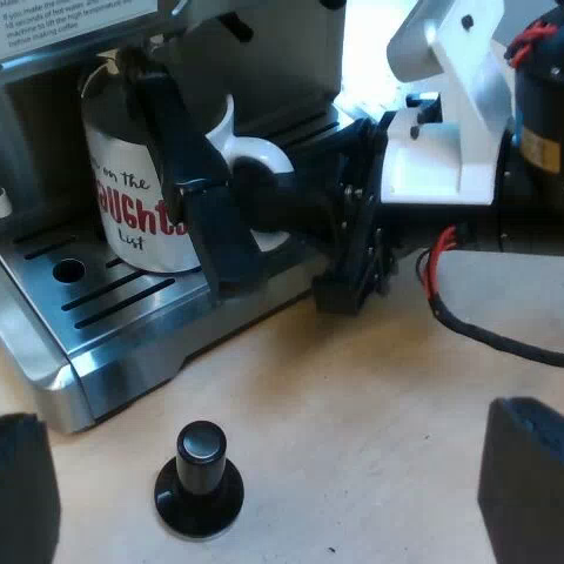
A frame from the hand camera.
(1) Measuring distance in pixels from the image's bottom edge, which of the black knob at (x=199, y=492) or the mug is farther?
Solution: the mug
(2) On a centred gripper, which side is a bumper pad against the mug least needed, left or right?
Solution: right
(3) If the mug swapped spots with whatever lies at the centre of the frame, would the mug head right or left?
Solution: right
